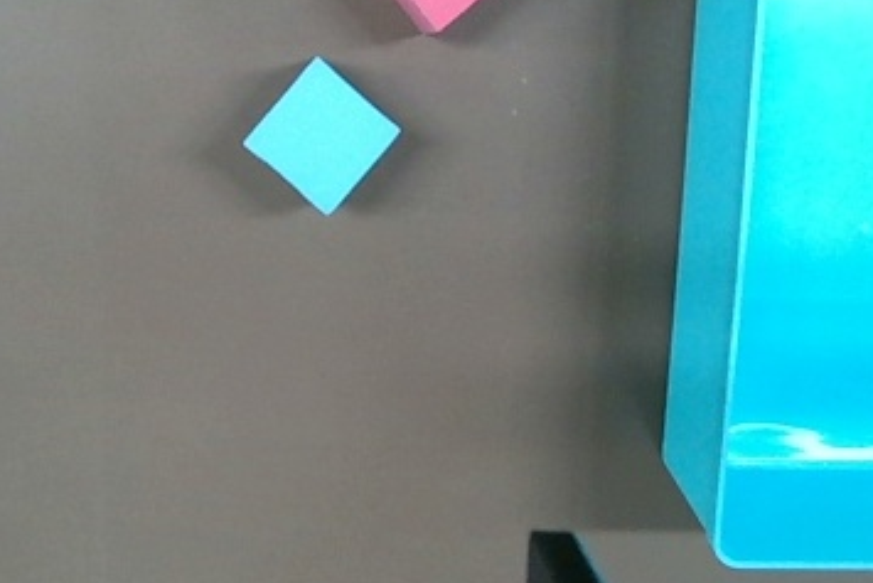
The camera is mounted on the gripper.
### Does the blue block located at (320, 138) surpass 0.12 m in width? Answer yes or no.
No.

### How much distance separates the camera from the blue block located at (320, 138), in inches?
19.3 in.

